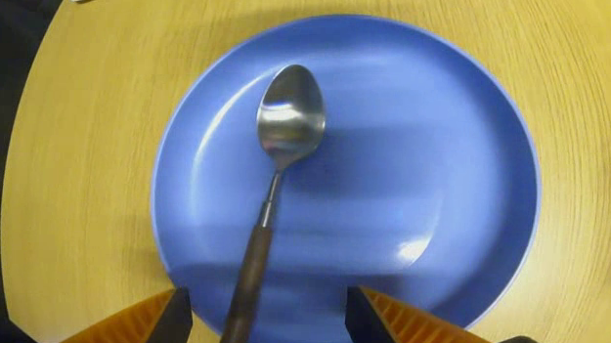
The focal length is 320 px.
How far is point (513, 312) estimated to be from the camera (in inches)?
5.44

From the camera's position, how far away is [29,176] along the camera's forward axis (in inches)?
9.96

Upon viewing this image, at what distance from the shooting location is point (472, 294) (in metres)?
0.14

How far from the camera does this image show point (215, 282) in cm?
16.7

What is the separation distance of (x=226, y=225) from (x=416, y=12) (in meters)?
0.20

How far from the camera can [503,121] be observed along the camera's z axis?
0.14m

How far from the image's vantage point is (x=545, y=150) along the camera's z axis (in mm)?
149

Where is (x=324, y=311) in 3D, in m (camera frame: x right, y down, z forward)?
(0.012, 0.087, 0.159)

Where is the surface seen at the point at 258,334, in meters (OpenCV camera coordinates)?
(-0.024, 0.103, 0.154)

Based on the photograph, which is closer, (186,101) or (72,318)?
(186,101)

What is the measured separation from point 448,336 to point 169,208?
15.8 centimetres

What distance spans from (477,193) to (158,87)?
23.2cm

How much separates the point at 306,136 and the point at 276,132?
0.02 m

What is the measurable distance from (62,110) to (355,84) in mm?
286

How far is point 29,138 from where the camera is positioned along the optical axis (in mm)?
264

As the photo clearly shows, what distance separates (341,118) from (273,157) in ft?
0.15

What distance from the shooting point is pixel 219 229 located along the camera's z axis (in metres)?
0.18

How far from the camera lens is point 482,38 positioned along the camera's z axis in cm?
16.8

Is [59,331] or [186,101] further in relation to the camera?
[59,331]

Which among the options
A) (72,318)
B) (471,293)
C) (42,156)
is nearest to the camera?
(471,293)

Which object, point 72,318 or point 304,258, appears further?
point 72,318

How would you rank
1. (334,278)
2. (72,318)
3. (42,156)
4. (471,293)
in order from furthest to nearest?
(42,156)
(72,318)
(334,278)
(471,293)

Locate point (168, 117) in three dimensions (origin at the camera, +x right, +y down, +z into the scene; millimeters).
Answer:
(-98, -45, 213)
